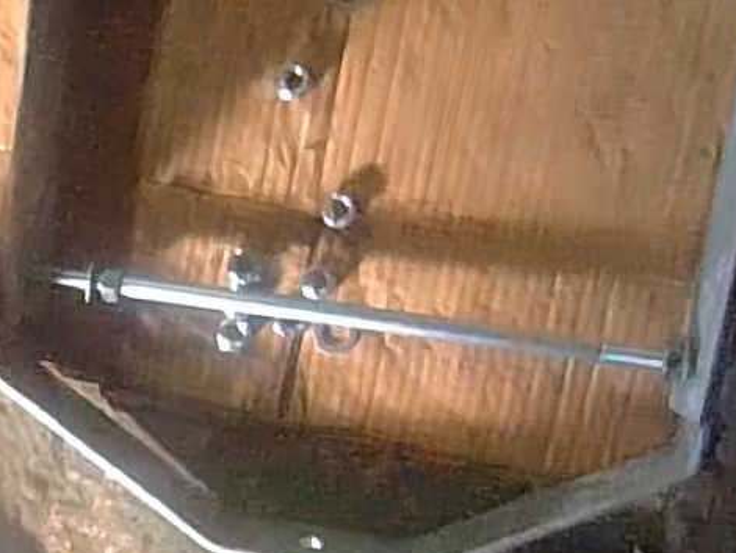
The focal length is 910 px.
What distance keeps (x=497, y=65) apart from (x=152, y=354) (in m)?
0.256

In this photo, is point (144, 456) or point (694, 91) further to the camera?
point (144, 456)

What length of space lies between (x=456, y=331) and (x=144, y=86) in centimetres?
22.4

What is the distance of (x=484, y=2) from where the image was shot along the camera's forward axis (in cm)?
49.4

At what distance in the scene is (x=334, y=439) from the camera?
1.730 feet

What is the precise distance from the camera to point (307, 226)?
51.1 centimetres

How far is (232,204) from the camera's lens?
20.16 inches

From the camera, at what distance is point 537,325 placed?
0.507m

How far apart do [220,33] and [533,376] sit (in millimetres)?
259

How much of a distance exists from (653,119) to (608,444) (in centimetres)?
17.8

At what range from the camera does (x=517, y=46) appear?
0.496m

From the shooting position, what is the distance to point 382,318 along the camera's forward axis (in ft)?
1.684

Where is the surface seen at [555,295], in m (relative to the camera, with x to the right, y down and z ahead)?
(0.102, 0.010, 0.505)

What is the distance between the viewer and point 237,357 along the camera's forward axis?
20.46 inches

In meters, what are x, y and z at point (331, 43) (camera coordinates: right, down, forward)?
(-0.021, -0.129, 0.501)

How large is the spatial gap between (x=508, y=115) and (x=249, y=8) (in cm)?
15.4

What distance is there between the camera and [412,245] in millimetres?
507

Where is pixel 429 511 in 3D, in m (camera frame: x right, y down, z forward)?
(0.035, 0.135, 0.524)

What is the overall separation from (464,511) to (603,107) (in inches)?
9.32
